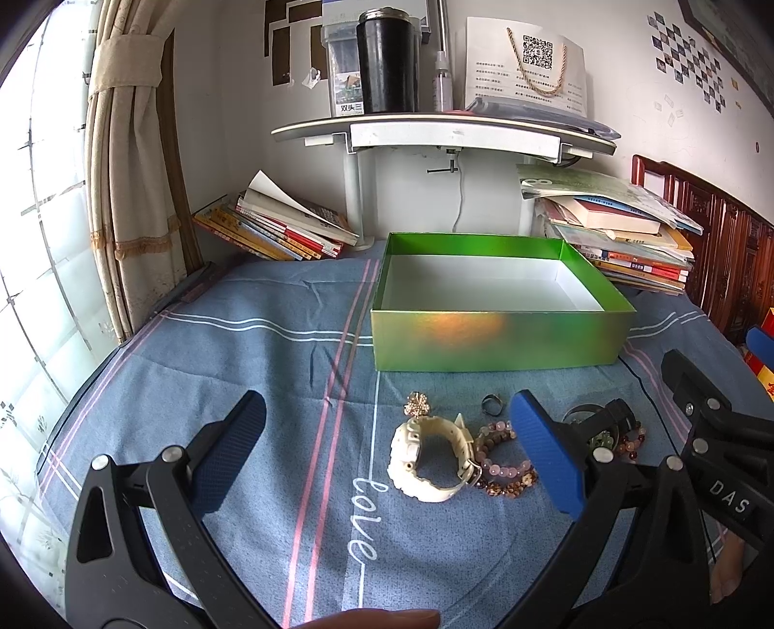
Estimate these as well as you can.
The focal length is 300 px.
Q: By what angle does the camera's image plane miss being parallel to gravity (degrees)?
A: 34
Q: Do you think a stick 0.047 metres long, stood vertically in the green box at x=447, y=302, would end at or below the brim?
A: Yes.
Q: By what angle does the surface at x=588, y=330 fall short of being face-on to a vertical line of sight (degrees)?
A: 89
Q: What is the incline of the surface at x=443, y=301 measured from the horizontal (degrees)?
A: 2
